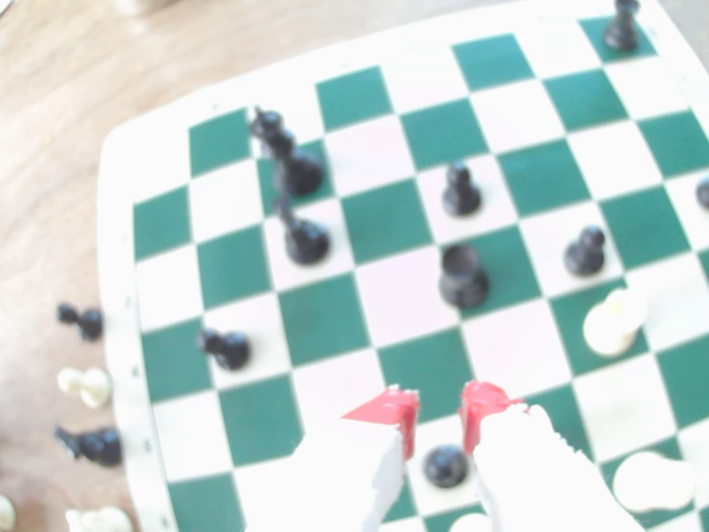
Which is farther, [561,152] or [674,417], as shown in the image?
[561,152]

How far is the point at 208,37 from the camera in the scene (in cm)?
35.1

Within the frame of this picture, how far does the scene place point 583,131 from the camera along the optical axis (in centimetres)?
27.0

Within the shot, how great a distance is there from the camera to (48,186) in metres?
0.337

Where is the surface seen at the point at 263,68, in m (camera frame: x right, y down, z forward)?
(-0.054, -0.113, 0.328)

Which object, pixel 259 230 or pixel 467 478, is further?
pixel 259 230

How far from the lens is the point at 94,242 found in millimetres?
311

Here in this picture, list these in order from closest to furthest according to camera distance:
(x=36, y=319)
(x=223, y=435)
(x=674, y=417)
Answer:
(x=674, y=417) → (x=223, y=435) → (x=36, y=319)

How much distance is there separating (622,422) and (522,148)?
135mm

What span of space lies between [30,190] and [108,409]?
0.167 meters

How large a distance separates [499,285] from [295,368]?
94mm

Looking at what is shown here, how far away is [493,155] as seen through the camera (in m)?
0.275

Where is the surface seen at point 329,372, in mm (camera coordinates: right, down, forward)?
(-11, 45, 255)

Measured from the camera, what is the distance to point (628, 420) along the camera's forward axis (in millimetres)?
220

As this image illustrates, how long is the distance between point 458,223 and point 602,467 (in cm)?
12.4

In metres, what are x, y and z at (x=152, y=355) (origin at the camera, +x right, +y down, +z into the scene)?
(-0.098, 0.042, 0.276)

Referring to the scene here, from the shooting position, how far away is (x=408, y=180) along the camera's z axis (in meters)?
0.280

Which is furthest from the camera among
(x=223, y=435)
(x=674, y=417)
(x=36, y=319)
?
(x=36, y=319)

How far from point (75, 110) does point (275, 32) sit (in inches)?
5.90

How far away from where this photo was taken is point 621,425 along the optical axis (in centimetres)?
22.0

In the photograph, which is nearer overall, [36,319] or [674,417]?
[674,417]

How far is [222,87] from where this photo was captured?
327 mm

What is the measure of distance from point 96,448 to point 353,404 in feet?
0.408
